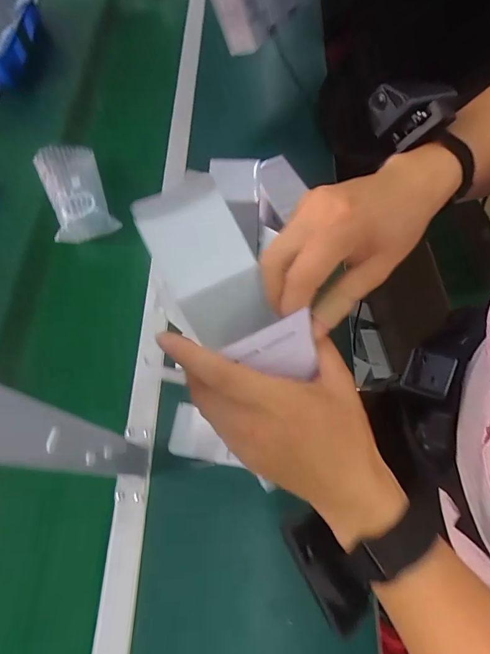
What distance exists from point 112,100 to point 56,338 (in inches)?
33.28

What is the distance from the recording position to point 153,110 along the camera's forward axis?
1469mm

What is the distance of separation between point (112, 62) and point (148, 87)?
0.22 metres

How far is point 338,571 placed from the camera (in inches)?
9.86

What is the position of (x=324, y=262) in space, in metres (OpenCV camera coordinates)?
(0.046, -0.038, 0.222)

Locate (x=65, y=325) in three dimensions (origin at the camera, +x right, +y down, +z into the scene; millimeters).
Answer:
(-539, -5, 1149)

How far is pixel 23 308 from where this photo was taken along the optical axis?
1.07m

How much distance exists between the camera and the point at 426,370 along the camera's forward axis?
1.336 feet

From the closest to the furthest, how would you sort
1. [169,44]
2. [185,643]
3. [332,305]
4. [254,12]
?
[332,305] < [185,643] < [254,12] < [169,44]

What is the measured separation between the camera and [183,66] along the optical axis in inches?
51.03

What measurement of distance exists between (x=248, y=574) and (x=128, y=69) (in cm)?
137.5

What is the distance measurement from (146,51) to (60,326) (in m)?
0.86

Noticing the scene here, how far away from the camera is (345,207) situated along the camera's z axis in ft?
0.70

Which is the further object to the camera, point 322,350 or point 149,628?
point 149,628

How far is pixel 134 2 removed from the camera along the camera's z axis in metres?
0.88

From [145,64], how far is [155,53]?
2.33 inches

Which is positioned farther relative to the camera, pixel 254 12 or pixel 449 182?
pixel 254 12

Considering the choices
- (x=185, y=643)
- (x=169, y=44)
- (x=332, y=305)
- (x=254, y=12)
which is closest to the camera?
(x=332, y=305)

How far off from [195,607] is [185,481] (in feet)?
0.52

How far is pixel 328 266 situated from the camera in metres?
0.22

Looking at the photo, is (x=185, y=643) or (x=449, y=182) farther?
(x=185, y=643)

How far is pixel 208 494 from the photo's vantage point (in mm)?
597

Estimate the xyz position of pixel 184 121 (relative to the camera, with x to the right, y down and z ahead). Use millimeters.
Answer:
(-259, -876, 1604)
